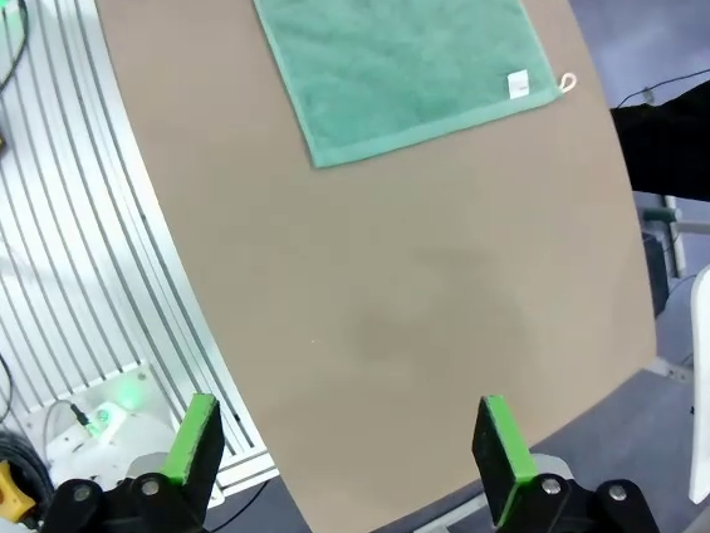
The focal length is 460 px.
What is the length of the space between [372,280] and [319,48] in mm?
261

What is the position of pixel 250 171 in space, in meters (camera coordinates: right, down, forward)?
(-0.106, -0.097, 0.451)

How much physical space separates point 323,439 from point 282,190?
0.281 m

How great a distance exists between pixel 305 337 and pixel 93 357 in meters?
0.322

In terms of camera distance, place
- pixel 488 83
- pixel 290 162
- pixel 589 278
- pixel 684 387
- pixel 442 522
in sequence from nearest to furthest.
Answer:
pixel 290 162
pixel 488 83
pixel 589 278
pixel 442 522
pixel 684 387

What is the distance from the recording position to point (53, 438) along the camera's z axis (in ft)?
1.709

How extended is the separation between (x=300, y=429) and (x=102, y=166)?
1.389 feet

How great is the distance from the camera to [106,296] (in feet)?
1.805

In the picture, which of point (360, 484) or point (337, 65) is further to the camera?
point (360, 484)

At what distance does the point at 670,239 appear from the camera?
1748 millimetres

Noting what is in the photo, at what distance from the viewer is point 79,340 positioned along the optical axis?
1.790 feet

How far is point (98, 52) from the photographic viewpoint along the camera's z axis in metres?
0.516

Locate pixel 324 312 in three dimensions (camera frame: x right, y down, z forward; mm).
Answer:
(-32, 49, 484)

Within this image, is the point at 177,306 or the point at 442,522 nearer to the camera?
the point at 177,306

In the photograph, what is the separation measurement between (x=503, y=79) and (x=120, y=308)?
1.894 ft

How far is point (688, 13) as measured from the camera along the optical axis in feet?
5.739

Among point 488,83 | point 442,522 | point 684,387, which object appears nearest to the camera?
point 488,83

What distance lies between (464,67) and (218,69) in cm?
28.2

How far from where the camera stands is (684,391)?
6.155ft

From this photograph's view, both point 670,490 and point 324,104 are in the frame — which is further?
point 670,490

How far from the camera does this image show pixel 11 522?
462 mm

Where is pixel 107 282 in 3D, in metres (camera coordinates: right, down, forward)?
(-0.332, 0.020, 0.550)

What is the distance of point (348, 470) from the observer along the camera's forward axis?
20.01 inches
